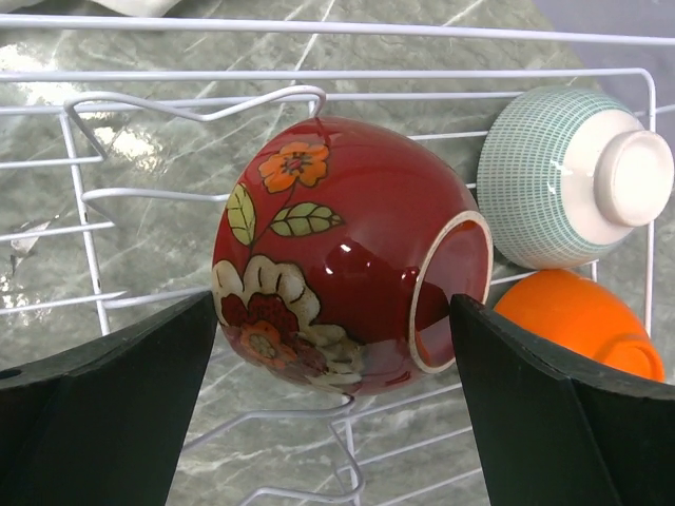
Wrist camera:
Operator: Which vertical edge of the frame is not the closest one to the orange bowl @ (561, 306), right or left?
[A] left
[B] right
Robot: [A] left
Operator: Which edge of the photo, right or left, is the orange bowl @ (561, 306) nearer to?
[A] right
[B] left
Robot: [A] right
